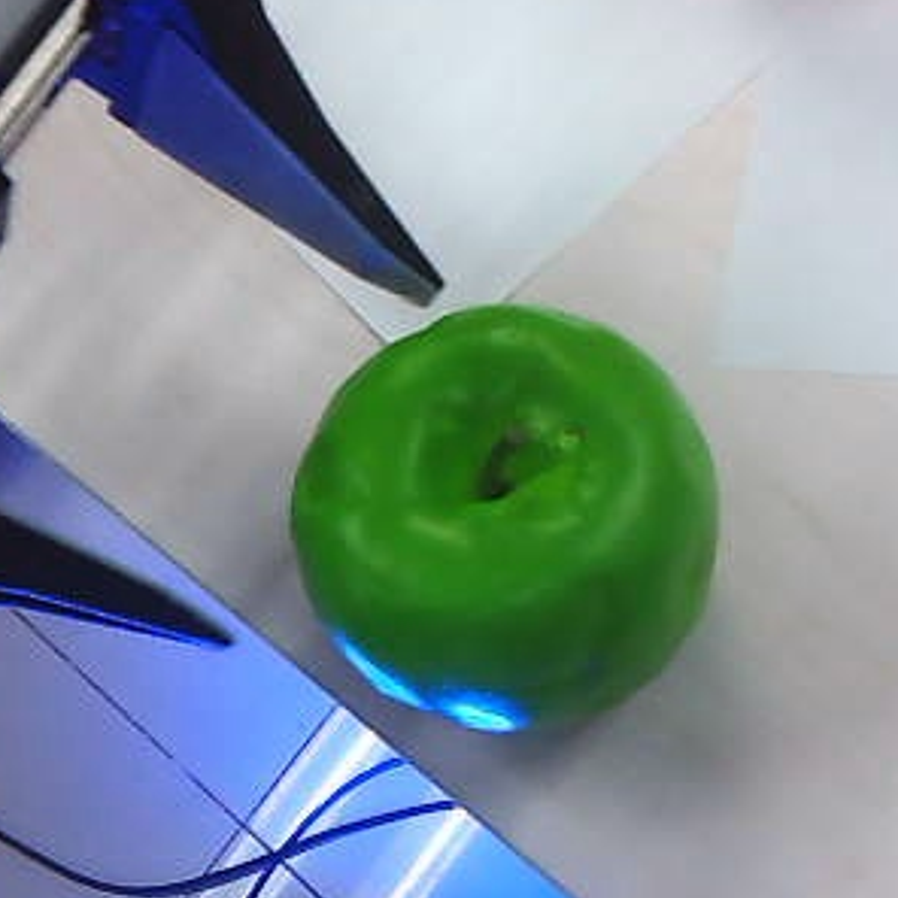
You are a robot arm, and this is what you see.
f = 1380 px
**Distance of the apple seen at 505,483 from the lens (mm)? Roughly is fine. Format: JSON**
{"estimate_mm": 246}

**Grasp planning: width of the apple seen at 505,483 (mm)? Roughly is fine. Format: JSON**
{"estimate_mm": 74}

